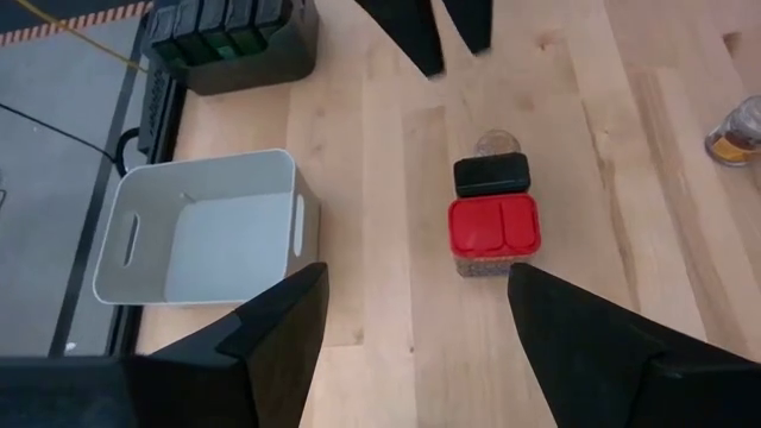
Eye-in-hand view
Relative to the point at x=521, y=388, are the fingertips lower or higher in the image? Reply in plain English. In the image, the fingertips appear higher than the point at x=521, y=388.
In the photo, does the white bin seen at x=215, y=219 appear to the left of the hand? yes
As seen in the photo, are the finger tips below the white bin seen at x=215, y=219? Yes.
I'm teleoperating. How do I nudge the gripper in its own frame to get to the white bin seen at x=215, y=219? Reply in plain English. Using the gripper's own axes, the move from the fingertips to the white bin seen at x=215, y=219 is 0.203 m left, 0.096 m down and 0.313 m forward.
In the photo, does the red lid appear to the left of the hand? no
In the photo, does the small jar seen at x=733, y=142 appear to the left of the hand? no
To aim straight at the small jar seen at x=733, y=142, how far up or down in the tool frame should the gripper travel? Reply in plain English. In the tool frame, the up-or-down offset from the tool line to the small jar seen at x=733, y=142 is 0.006 m up.
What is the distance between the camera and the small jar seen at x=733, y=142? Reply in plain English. The camera sees the small jar seen at x=733, y=142 at a depth of 0.320 m.
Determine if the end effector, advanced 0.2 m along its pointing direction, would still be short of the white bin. yes
